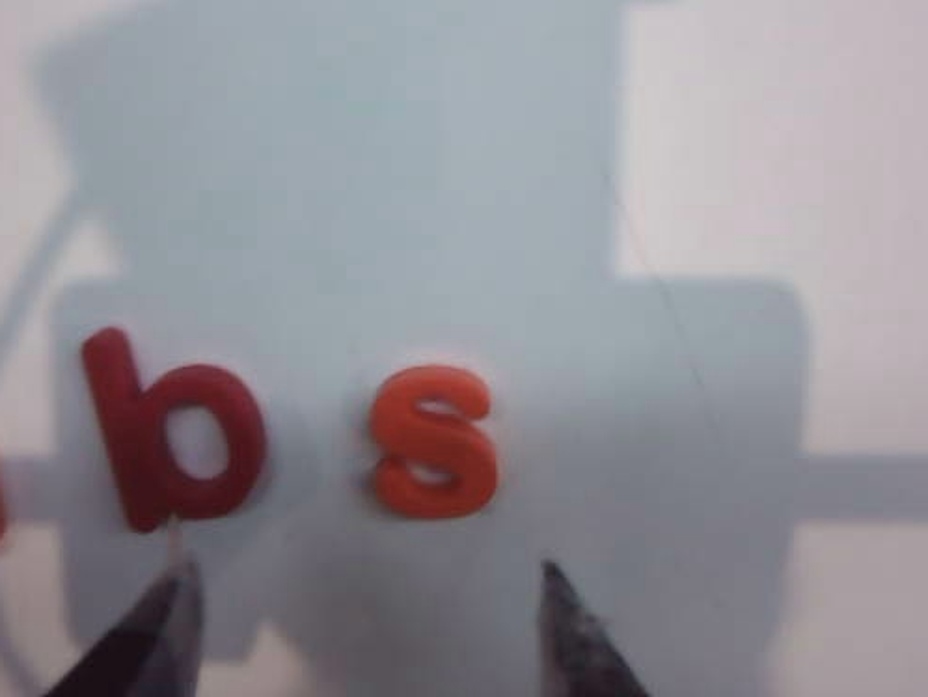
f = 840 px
<question>Any idea how wide the orange-red letter at (418, 435) is? Reply in plain English.</question>
<answer>Something like 0.7 in.</answer>
<question>how long the orange-red letter at (418, 435) is? Reply in plain English.</question>
<answer>Maybe 0.9 in.</answer>
<question>the depth at the orange-red letter at (418, 435)? Reply in plain English.</question>
<answer>Its depth is about 5.2 in.</answer>
